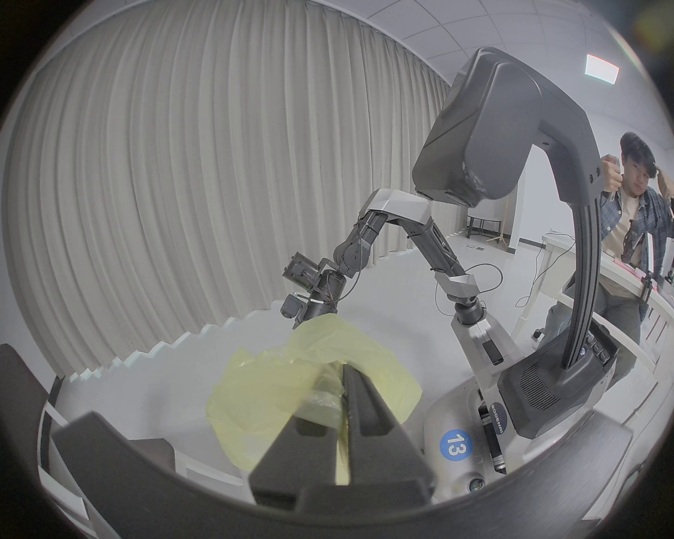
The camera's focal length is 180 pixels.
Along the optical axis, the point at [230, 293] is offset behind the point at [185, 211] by 29 cm.
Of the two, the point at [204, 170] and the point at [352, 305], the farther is the point at [352, 305].
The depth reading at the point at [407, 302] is 141 cm.
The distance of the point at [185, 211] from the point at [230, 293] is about 63 cm.
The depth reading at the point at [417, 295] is 148 cm.
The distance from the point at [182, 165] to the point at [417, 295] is 198 cm.
